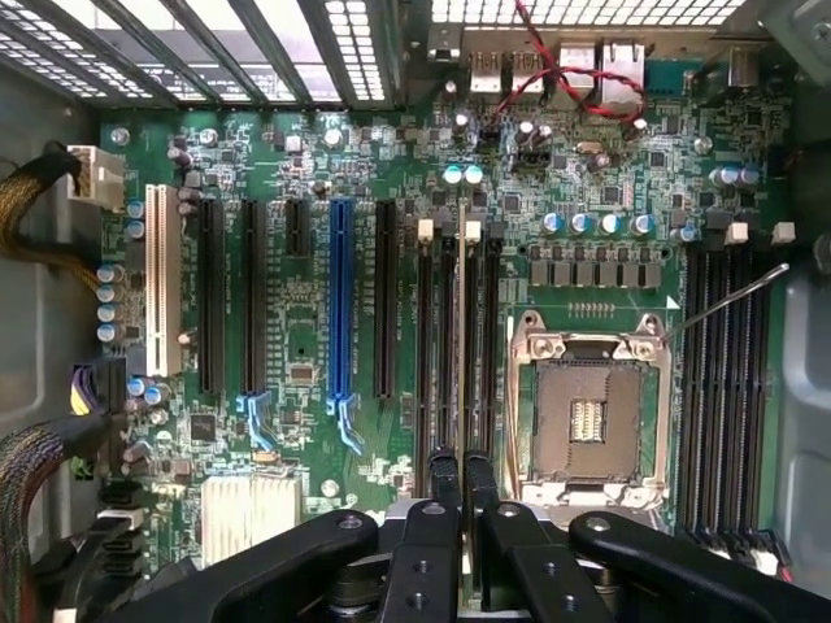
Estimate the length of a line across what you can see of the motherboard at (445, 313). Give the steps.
True span ≈ 31.4 cm
Opposite edges: (102, 339), (778, 289)
Span in pixels = √((778 - 102)² + (339 - 289)²) = 678 px
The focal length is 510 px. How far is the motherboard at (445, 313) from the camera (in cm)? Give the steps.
Distance from the camera = focal length · true span / span in pixels = 510 · 31.4 / 678 = 23.6 cm
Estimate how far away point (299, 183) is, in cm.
23.8
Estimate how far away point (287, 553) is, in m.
0.09
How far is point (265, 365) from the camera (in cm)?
24.2
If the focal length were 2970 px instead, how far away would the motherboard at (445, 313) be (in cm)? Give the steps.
Distance from the camera = focal length · true span / span in pixels = 2970 · 31.4 / 678 = 137.5 cm
